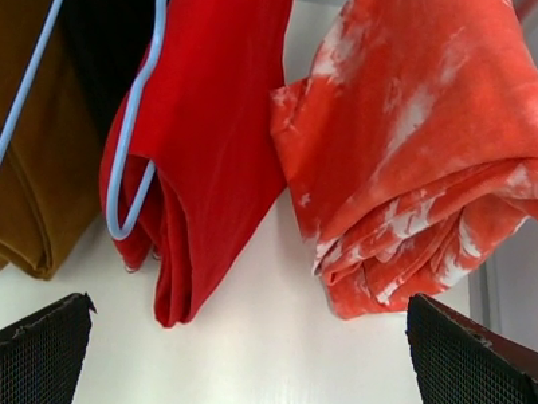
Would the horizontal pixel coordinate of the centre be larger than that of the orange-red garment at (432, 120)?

no

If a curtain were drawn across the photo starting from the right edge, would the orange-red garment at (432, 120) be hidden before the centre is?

yes

